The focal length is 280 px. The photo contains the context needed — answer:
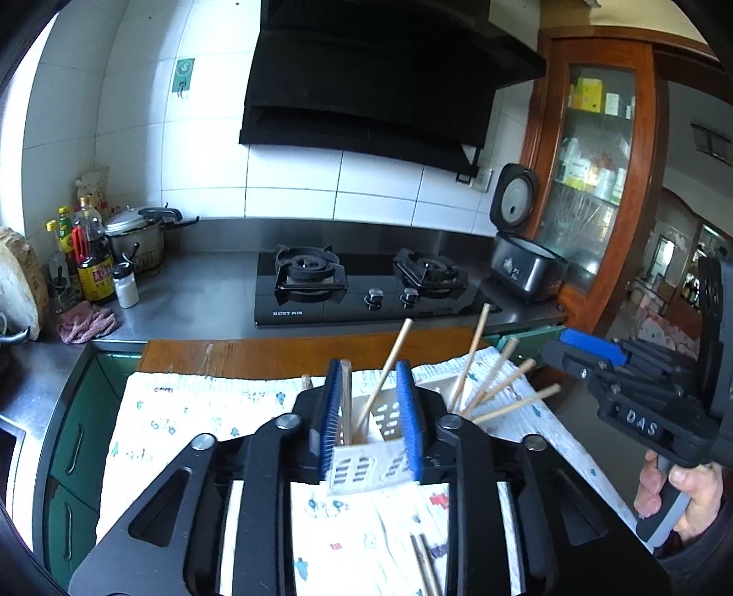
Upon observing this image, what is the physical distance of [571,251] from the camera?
1013mm

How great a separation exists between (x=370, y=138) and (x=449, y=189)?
42.7cm

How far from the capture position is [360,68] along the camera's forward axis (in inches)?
26.92

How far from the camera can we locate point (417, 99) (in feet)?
2.601

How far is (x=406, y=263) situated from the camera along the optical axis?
3.270 ft

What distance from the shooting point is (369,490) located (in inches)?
11.99

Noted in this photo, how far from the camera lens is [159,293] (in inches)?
24.52

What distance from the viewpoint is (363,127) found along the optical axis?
2.746 feet

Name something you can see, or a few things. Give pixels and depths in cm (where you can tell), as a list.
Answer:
- white slotted utensil holder (366,468): 26.4 cm
- pot (137,239)
- wooden stick (344,404)
- gas hob (366,284)
- printed cloth (192,413): 35.3 cm
- rice cooker (522,257): 93.4 cm

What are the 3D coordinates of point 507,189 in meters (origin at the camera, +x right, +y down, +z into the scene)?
(0.560, -0.433, 0.992)

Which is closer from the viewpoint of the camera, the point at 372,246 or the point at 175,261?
the point at 175,261

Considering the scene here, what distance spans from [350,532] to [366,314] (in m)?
0.533

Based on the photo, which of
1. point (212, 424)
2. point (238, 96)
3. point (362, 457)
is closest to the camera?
point (362, 457)

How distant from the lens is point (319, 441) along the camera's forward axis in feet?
0.248

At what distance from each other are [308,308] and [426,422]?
0.647m

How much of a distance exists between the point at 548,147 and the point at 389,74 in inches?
31.97

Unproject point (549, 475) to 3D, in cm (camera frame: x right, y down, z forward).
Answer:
(4.6, 4.6, 5.1)

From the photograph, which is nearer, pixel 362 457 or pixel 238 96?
pixel 362 457
